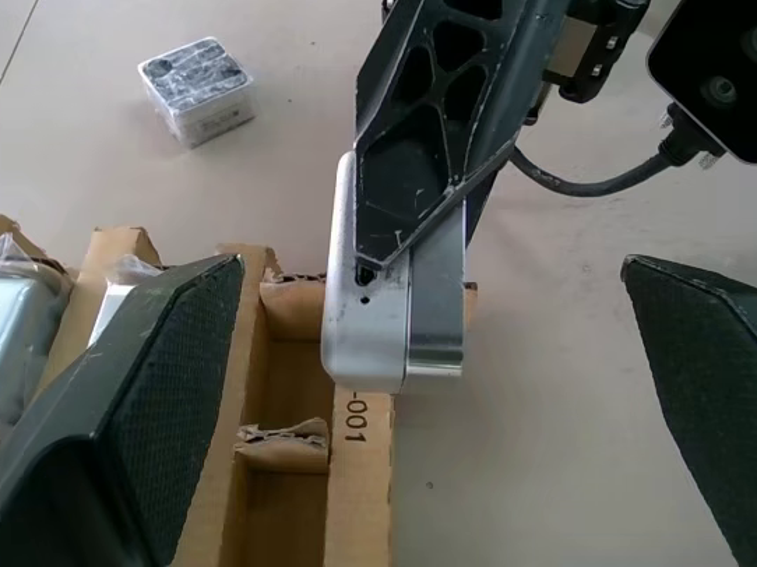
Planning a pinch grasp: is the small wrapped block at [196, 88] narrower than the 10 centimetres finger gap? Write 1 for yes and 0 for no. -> 1
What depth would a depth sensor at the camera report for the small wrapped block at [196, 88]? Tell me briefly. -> The small wrapped block at [196, 88] appears at a camera distance of 24.9 centimetres.
